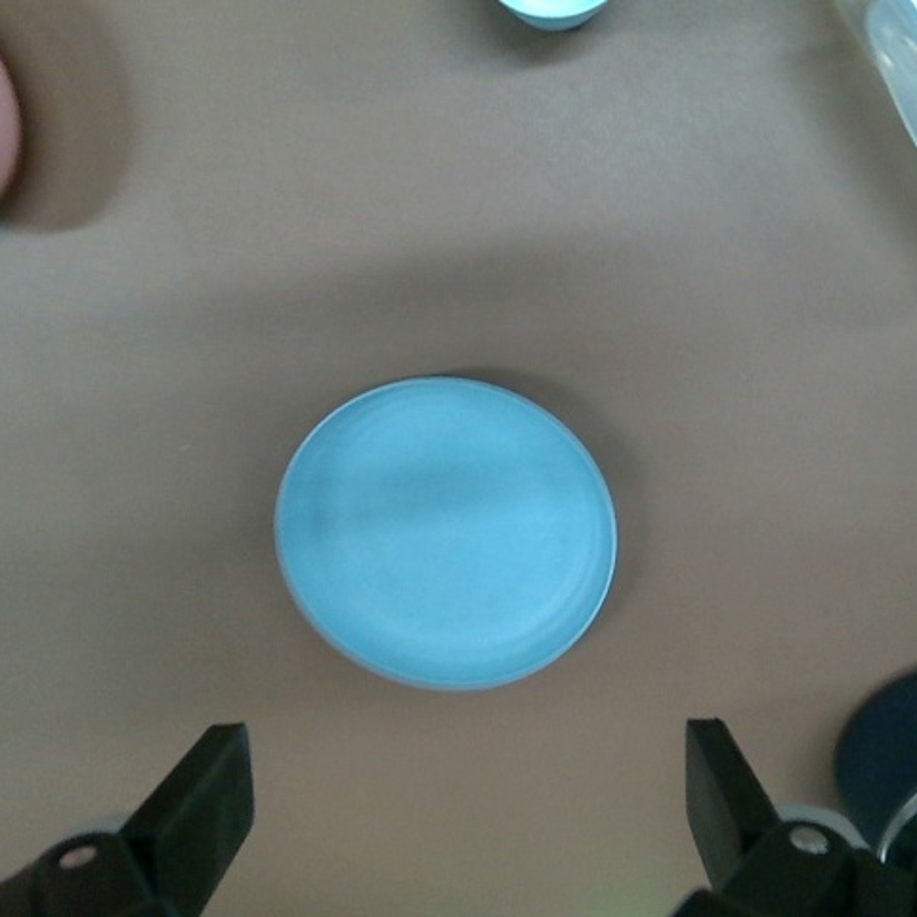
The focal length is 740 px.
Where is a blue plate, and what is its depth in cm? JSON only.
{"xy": [449, 533], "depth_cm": 45.1}
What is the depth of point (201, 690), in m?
0.506
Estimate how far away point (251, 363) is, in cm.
42.6
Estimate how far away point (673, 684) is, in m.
0.483
